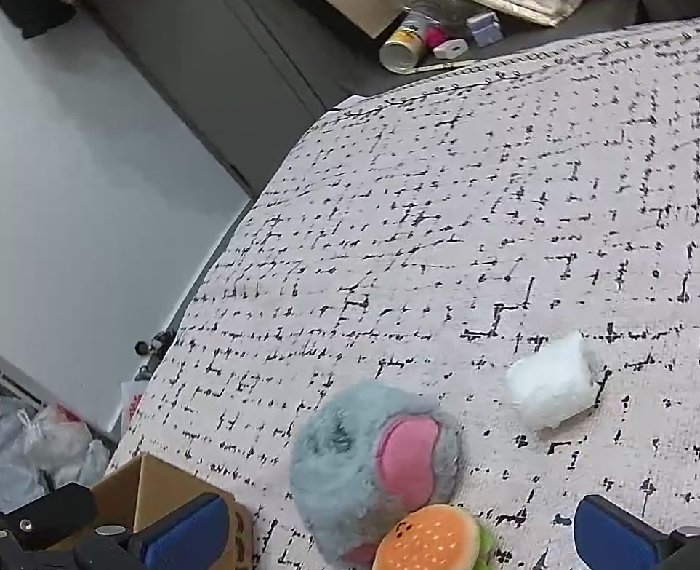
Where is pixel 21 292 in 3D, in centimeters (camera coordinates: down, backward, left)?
(-1.2, -127.1, 88.3)

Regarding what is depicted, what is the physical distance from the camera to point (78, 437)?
135.1cm

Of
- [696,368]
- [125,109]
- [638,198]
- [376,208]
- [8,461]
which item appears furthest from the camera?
[125,109]

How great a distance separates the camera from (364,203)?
1.776 feet

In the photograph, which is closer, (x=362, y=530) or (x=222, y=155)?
(x=362, y=530)

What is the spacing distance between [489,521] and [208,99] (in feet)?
5.213

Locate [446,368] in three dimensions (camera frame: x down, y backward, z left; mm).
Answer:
(52, -335, -61)

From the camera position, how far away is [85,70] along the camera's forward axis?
142.0cm

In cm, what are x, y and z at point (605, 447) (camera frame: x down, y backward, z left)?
(7.4, -22.8, -12.0)

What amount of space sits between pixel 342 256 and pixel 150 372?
43.25 inches

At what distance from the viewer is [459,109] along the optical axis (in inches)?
22.31

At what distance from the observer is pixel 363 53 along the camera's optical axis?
849mm

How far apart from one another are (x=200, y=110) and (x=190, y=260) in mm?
482

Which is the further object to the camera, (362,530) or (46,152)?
(46,152)

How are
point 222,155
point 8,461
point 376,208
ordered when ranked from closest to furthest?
point 376,208
point 8,461
point 222,155

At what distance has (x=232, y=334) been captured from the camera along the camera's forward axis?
532 mm

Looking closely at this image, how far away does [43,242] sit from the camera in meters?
1.328

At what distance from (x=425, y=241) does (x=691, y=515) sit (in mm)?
300

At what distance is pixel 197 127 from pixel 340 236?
4.466 ft

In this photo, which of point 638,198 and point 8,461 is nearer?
point 638,198

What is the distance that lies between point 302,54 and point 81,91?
0.676 m

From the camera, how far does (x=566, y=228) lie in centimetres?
35.5

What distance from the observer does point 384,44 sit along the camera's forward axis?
840 mm
